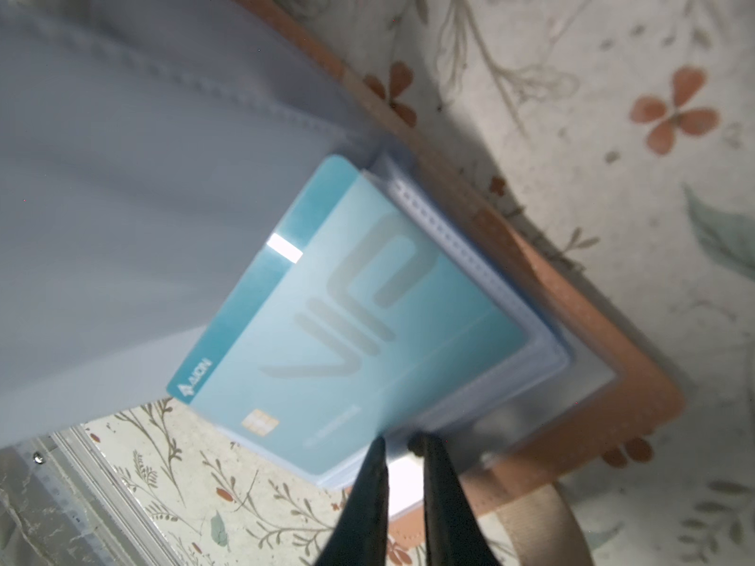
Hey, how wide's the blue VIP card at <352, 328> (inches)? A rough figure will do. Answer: 2 inches
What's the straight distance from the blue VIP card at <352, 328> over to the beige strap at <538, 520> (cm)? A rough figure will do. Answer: 7 centimeters
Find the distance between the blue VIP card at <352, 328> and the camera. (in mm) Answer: 74 millimeters
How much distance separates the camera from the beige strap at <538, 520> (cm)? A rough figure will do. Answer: 9 centimeters
